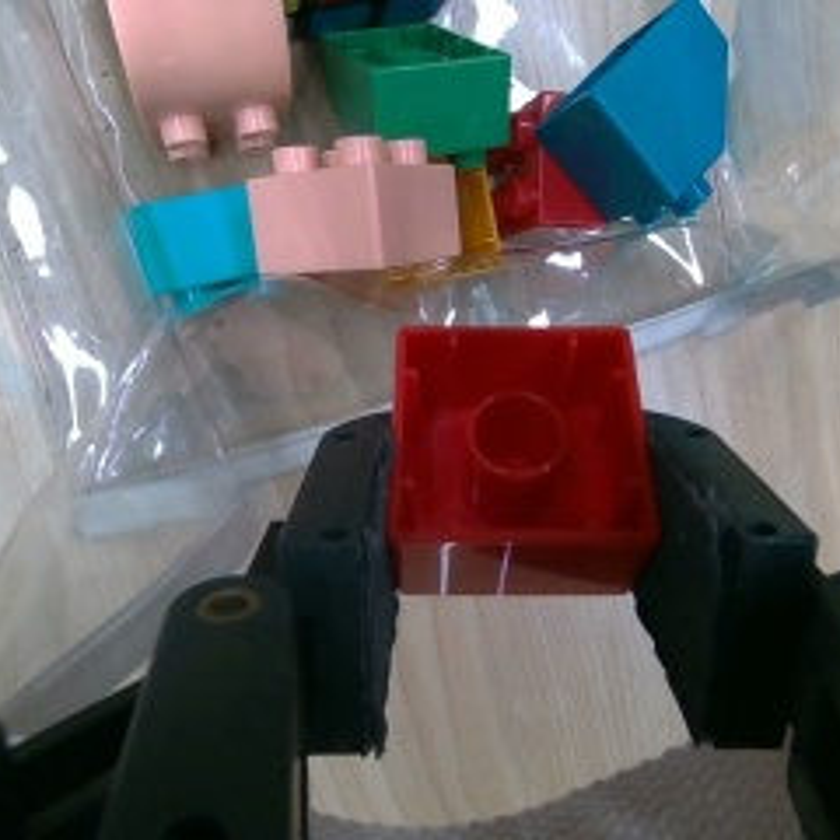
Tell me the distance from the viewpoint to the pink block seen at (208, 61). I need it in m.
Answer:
Approx. 0.149 m
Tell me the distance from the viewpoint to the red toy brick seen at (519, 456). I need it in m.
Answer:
Approx. 0.094 m
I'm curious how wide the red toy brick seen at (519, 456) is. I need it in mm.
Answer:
Approx. 30 mm
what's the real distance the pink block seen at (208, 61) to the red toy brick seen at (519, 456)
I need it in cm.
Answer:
Approx. 10.8 cm
